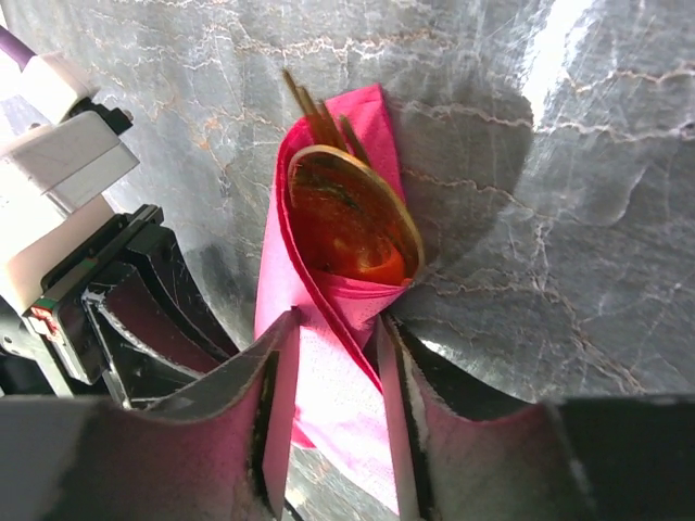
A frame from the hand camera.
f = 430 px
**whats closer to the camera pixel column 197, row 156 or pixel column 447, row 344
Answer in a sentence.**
Of pixel column 197, row 156 and pixel column 447, row 344, nearest the camera position is pixel column 447, row 344.

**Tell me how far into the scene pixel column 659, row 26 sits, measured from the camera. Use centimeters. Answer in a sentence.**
The camera is separated from pixel column 659, row 26 by 6.8 cm.

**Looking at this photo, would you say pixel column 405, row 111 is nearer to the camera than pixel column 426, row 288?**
yes

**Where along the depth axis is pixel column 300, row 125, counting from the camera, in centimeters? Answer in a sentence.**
Along the camera's viewing axis, pixel column 300, row 125 is 12.3 cm out.

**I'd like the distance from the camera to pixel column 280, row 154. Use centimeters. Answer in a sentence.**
Along the camera's viewing axis, pixel column 280, row 154 is 12.5 cm out.

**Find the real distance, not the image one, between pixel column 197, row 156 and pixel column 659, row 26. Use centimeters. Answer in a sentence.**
In the real scene, pixel column 197, row 156 and pixel column 659, row 26 are separated by 18.1 cm, point to point.

